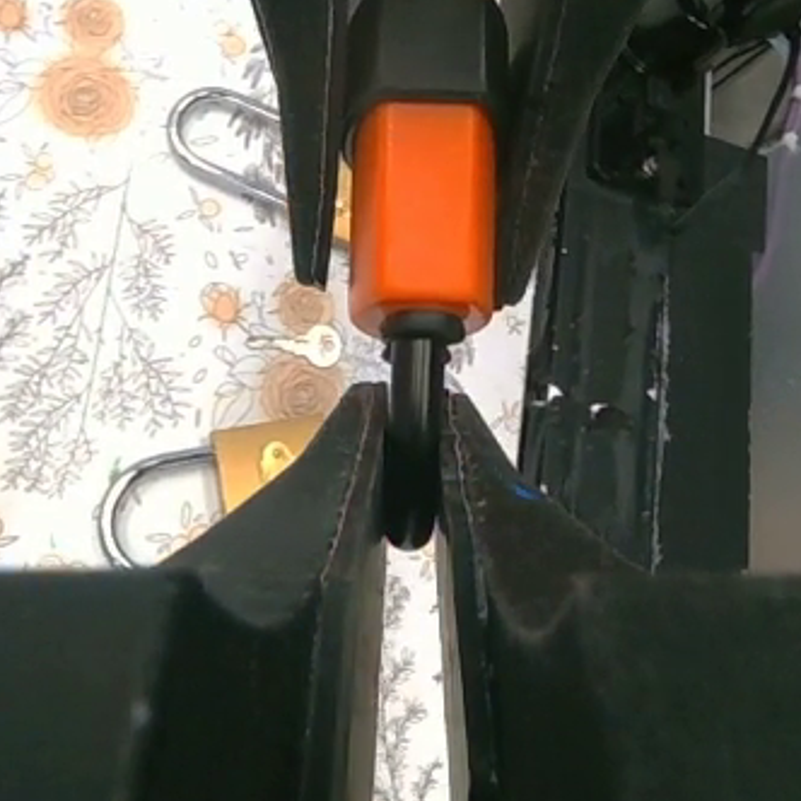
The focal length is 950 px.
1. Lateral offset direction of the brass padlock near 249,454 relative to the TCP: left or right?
left
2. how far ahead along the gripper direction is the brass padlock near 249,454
123 mm
